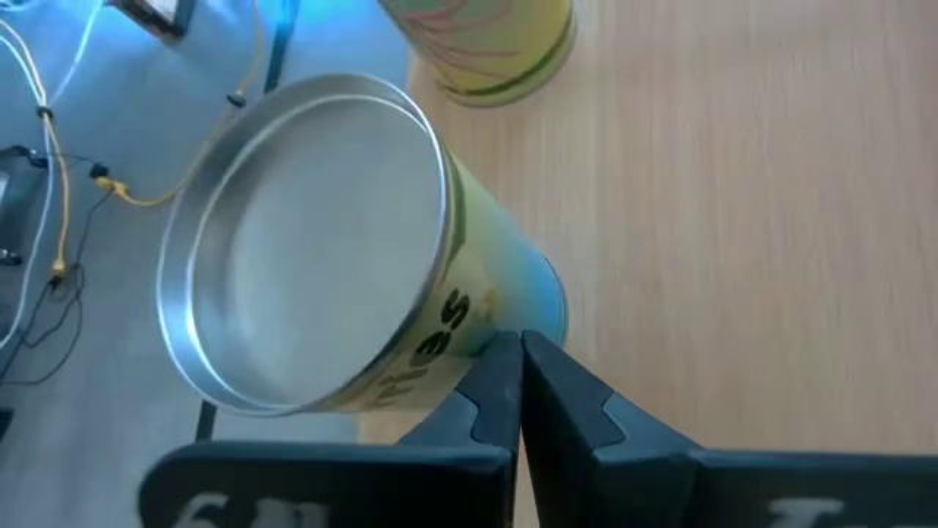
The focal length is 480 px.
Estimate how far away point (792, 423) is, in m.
0.13
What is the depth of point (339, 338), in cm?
9.6
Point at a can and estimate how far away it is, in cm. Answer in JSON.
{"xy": [349, 264], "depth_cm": 9.9}
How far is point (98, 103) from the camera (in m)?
2.32
